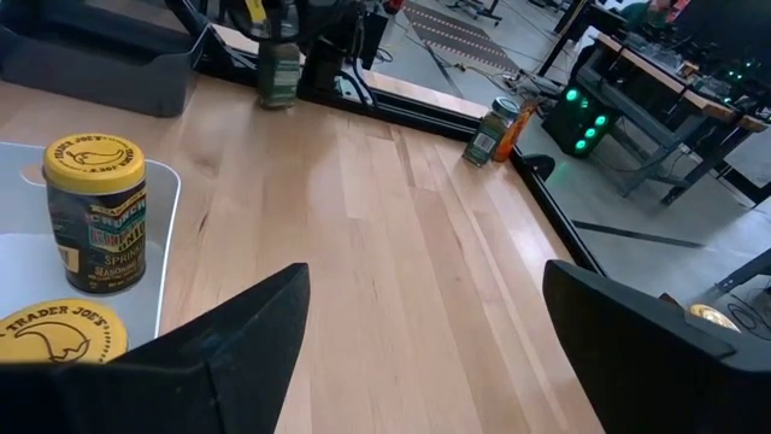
Could you tell me how far to the left or right the white tray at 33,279 is from the fingers? -> left: 25.7 cm
What's the left-right and up-down distance between where the gripper is pointing and the yellow-capped jar at 92,162? -> left: 18.1 cm, up: 0.5 cm
Robot self-check: advance 7 cm in gripper direction; still short of the yellow-capped jar at 92,162? Write 1 for yes and 0 for no. -> 1
find the forward offset of the white tray from the fingertips along the tool axis -> 14.4 cm
